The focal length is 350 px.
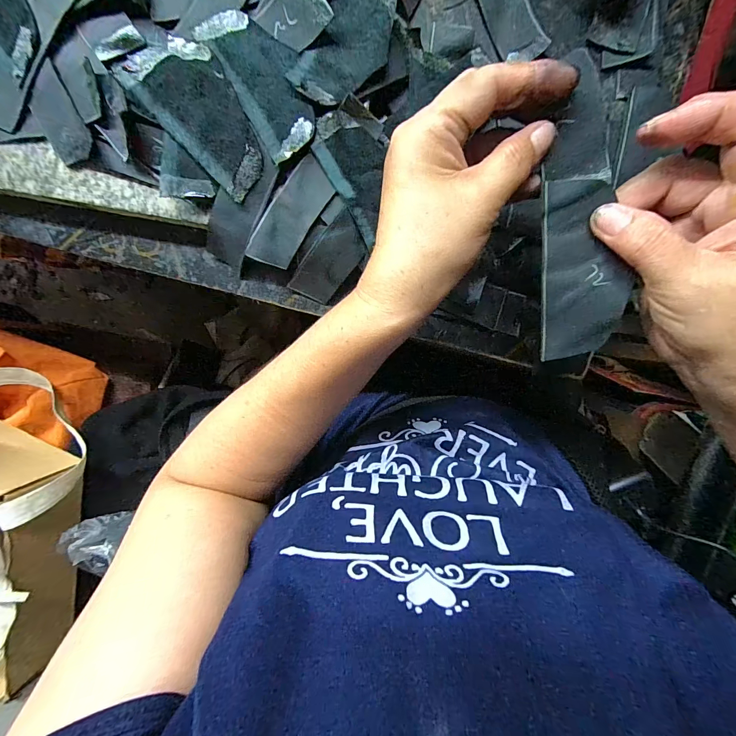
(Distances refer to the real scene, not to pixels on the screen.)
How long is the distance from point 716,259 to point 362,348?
0.542ft

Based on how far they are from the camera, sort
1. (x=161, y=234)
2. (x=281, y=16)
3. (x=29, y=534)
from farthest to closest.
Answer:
(x=29, y=534) > (x=161, y=234) > (x=281, y=16)

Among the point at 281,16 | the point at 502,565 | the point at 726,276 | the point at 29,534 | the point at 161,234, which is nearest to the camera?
the point at 726,276

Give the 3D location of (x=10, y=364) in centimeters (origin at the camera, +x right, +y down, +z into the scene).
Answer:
(-41.6, -0.4, 40.5)

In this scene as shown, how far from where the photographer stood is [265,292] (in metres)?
0.26

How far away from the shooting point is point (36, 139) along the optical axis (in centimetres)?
23.0

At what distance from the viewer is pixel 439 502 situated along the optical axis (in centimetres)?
21.4

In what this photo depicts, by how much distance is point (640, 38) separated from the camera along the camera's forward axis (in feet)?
0.76

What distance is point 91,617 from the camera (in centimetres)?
17.6

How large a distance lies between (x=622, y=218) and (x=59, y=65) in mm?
336

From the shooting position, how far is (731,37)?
35.41 inches

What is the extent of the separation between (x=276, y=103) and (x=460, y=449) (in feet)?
0.88

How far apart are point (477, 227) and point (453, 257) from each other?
0.02 m

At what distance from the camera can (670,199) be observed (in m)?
0.17

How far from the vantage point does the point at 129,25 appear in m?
0.21

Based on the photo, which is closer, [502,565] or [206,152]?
[502,565]

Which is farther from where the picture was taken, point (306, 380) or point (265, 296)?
point (265, 296)

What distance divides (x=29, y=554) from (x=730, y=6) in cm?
174.1

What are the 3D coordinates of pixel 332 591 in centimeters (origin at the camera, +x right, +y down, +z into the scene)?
(-1.7, 10.6, 16.5)

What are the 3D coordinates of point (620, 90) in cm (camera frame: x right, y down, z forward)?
(17.5, -19.3, 24.2)

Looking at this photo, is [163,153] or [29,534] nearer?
[163,153]

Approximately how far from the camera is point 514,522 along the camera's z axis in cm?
20.5

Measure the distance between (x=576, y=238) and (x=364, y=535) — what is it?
0.639 feet
